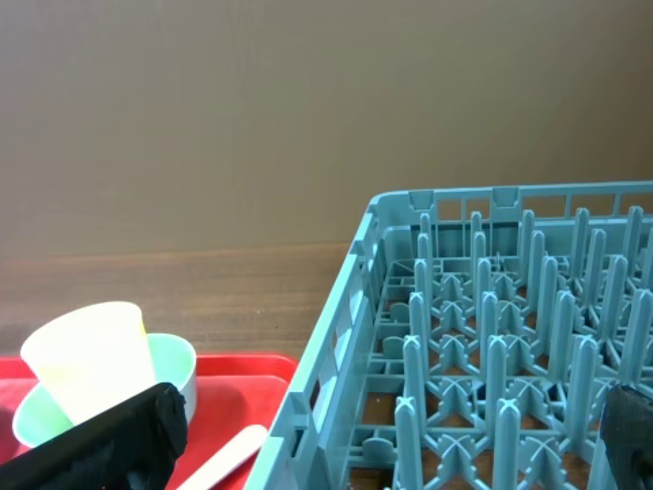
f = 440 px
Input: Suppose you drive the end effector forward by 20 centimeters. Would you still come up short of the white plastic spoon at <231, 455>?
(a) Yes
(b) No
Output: b
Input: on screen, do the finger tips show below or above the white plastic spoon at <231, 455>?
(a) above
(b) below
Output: a
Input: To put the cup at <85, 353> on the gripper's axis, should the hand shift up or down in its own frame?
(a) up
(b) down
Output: b
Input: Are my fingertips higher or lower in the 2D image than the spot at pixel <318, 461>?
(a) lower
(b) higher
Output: b
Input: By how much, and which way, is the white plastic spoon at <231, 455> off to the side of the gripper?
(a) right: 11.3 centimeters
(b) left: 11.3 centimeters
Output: b
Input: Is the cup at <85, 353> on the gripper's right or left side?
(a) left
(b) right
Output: a
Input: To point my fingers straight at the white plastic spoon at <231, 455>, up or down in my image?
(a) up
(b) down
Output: b
